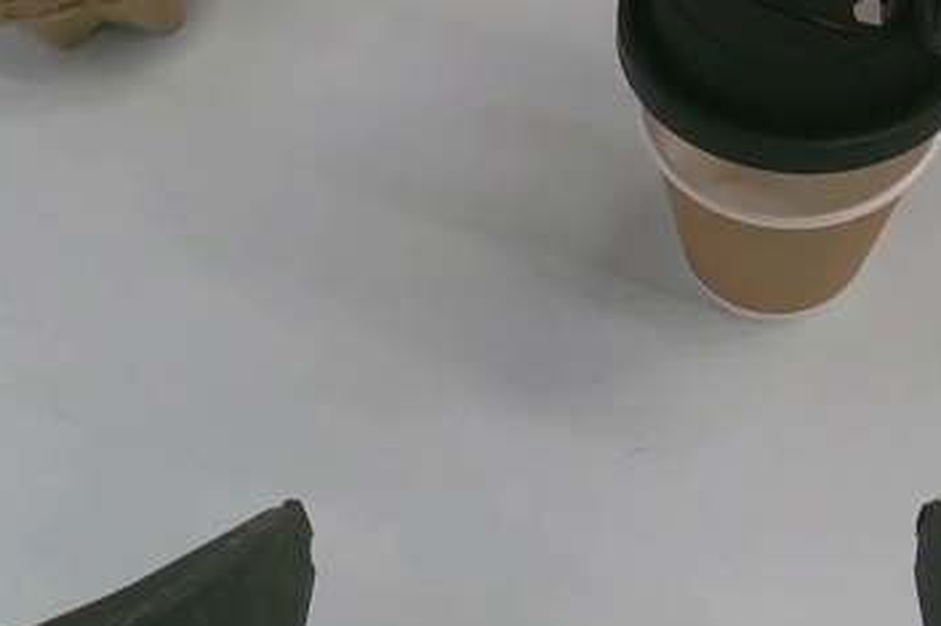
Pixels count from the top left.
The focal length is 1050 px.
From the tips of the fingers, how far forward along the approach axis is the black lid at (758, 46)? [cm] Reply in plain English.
Ignoring sideways offset, the black lid at (758, 46) is ahead of the fingertips along the approach axis by 13.0 cm.

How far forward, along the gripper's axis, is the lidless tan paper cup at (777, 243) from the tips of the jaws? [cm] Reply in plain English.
The gripper's remaining advance to be level with the lidless tan paper cup at (777, 243) is 14.4 cm.

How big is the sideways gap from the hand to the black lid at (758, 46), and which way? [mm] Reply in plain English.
The off-center distance of the black lid at (758, 46) from the gripper centerline is 33 mm to the right.

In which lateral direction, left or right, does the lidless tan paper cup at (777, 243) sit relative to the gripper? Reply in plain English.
To bring the tool in line with the lidless tan paper cup at (777, 243), nudge it right.

